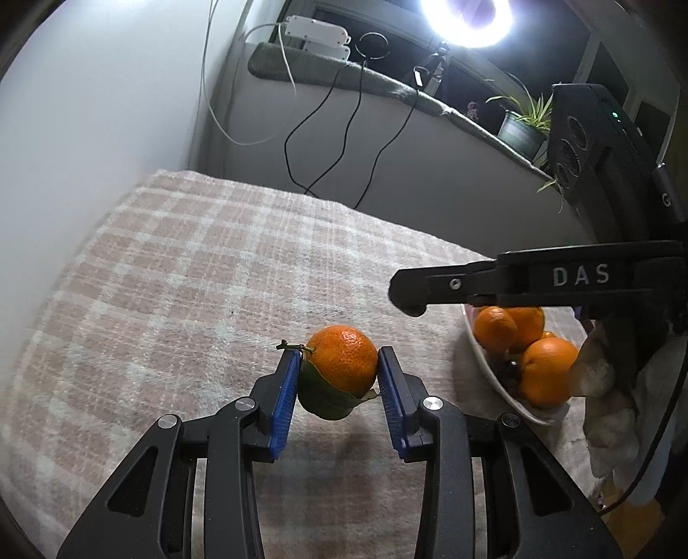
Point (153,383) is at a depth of 114 mm.
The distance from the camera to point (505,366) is 183 mm.
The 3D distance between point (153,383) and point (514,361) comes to 266 mm.
